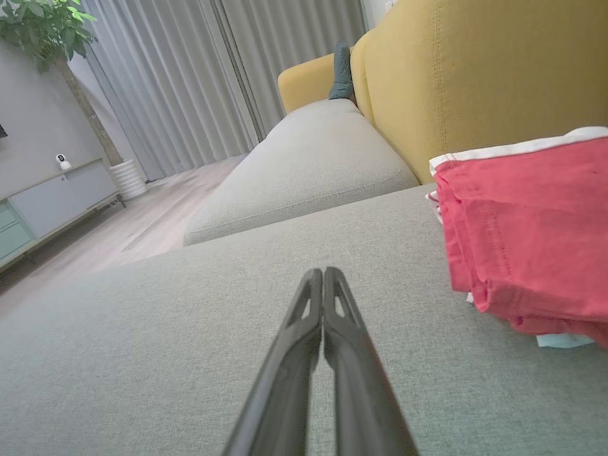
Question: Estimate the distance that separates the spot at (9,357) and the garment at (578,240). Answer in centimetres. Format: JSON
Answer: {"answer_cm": 56.5}

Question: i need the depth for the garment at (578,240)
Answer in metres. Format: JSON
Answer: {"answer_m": 0.163}

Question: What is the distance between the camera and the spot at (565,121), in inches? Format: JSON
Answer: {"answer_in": 19.8}

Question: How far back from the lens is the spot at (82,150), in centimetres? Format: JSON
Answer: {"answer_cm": 317.1}

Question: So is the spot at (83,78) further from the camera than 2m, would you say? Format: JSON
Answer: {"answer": true}

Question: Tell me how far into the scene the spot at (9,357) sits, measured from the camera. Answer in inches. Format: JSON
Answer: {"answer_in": 14.4}

